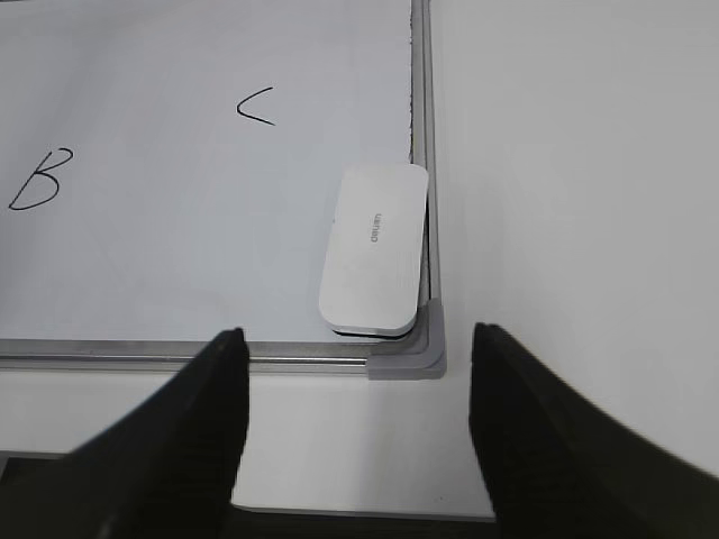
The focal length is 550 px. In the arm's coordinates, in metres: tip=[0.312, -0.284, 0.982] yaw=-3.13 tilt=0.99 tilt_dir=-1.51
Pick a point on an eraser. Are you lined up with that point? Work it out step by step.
Eraser: pixel (373, 248)
Where the gripper would land, going straight down: (379, 502)
Gap right in the image ~ 0.003 m
Gap up in the image ~ 0.141 m
Image right, in the arm's axes = (cos(yaw), sin(yaw)) = (cos(-3.13), sin(-3.13)) = (-1.000, -0.012)
Image up, in the arm's axes = (-sin(yaw), cos(yaw)) = (0.012, -1.000)
Move = gap right * image right + gap up * image up = 0.003 * (-1.000, -0.012) + 0.141 * (0.012, -1.000) = (-0.001, -0.141) m
Goal = tip + move = (0.312, -0.284) + (-0.001, -0.141) = (0.311, -0.425) m
Distance to move = sqrt((-0.001)**2 + (-0.141)**2) = 0.141 m
Lined up (within 0.02 m)? 0.141 >= 0.02, so no
